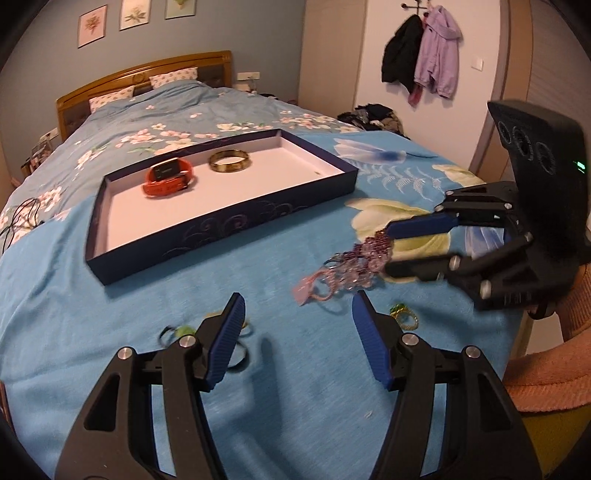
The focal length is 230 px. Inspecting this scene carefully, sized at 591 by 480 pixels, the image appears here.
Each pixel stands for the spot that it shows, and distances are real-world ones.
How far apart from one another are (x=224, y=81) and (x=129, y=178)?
2.152m

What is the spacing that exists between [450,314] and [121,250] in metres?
0.270

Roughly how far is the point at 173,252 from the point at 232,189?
0.114 meters

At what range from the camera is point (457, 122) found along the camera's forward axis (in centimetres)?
112.0

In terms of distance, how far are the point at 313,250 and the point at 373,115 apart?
172.0cm

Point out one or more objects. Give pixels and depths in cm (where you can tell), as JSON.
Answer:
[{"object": "green-gold trinket", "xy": [405, 314], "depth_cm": 15.2}, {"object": "rings", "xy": [240, 347]}, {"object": "tray", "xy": [236, 221], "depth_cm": 19.7}]

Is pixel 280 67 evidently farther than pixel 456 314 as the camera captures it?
Yes

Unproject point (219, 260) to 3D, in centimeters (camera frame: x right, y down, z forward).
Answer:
(-6.5, 1.8, 18.0)

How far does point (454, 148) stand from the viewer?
122.6 cm

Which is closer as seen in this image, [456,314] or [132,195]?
[456,314]

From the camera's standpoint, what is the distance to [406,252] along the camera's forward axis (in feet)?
0.668

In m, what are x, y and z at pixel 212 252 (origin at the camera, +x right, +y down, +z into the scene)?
(-0.073, 0.012, 0.186)

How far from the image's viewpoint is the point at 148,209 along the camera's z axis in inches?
8.78

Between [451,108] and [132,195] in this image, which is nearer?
[132,195]

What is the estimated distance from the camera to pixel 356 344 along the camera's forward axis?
13.5cm

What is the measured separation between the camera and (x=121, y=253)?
139mm

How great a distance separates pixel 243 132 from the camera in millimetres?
708

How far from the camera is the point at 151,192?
9.23 inches
